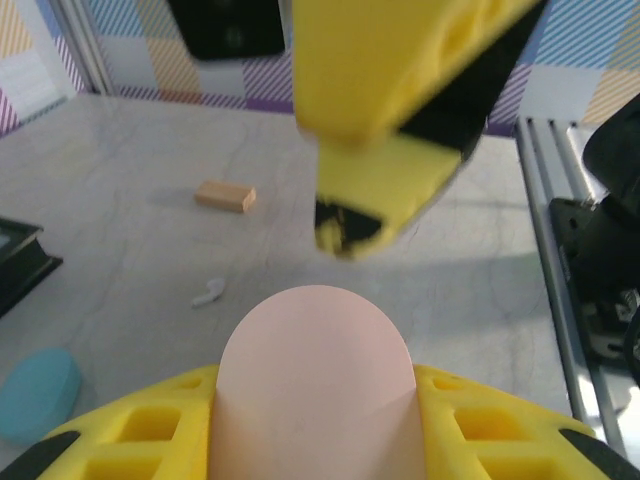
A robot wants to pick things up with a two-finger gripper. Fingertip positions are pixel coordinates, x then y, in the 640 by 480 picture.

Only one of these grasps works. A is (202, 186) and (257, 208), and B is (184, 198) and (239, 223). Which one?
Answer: A

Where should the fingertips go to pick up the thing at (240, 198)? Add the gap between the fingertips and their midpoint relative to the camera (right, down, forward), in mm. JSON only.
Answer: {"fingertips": [[209, 218], [236, 182]], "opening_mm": 69, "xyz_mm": [-100, -46, 433]}

